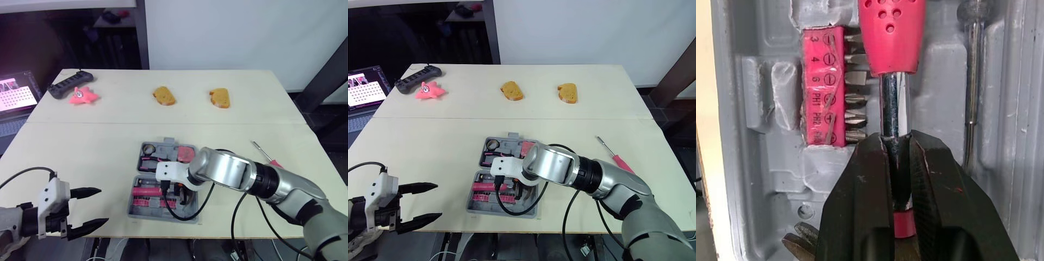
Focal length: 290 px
If I'm looking through this camera, how far away is the pink bit holder at (824, 88) (centimetres)? Answer in JSON. -> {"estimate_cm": 10.6}
does the camera sit more than 5 centimeters from the spot at pixel (893, 57)
Answer in JSON. -> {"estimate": true}
Relative to the spot at pixel (961, 106), how far back does the spot at pixel (726, 255) sit (centimetres)? Answer in JSON. -> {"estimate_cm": 3.5}
